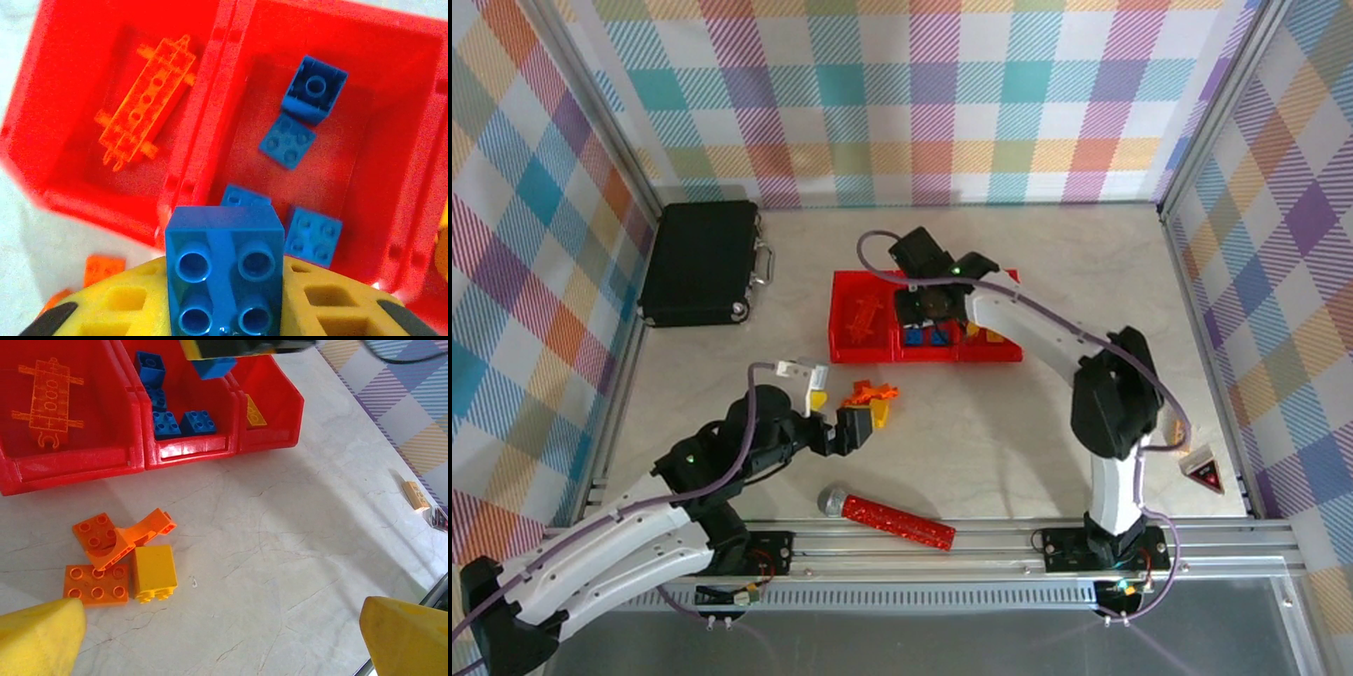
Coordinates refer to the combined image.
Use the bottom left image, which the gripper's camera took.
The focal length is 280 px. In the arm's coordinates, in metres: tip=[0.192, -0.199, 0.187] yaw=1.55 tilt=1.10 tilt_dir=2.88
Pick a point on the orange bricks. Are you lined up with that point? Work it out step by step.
Orange bricks: at (96, 582)
Spot straight below the gripper: (130, 659)
Gap right in the picture ≈ -0.039 m
Gap up in the picture ≈ 0.052 m
Picture right, in the arm's axes = (cos(yaw), sin(yaw)) = (cos(1.55), sin(1.55)) = (0.021, 1.000)
Picture up, in the arm's axes = (-sin(yaw), cos(yaw)) = (-1.000, 0.021)
Move = gap right · picture right + gap up · picture up = -0.039 · (0.021, 1.000) + 0.052 · (-1.000, 0.021) = (-0.053, -0.038) m
New position = tip + move = (0.192, -0.199) + (-0.053, -0.038) = (0.139, -0.237) m
Distance to move = √((-0.053)² + (-0.038)²) = 0.065 m
Lined up (within 0.02 m)? 0.065 ≥ 0.02, so no
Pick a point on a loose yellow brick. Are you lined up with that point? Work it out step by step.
Loose yellow brick: at (154, 571)
Spot straight below the gripper: (130, 659)
Gap right in the picture ≈ 0.004 m
Gap up in the picture ≈ 0.063 m
Picture right, in the arm's axes = (cos(yaw), sin(yaw)) = (cos(1.55), sin(1.55)) = (0.021, 1.000)
Picture up, in the arm's axes = (-sin(yaw), cos(yaw)) = (-1.000, 0.021)
Move = gap right · picture right + gap up · picture up = 0.004 · (0.021, 1.000) + 0.063 · (-1.000, 0.021) = (-0.063, 0.005) m
New position = tip + move = (0.192, -0.199) + (-0.063, 0.005) = (0.129, -0.194) m
Distance to move = √((-0.063)² + 0.005²) = 0.063 m
Lined up (within 0.02 m)? 0.063 ≥ 0.02, so no
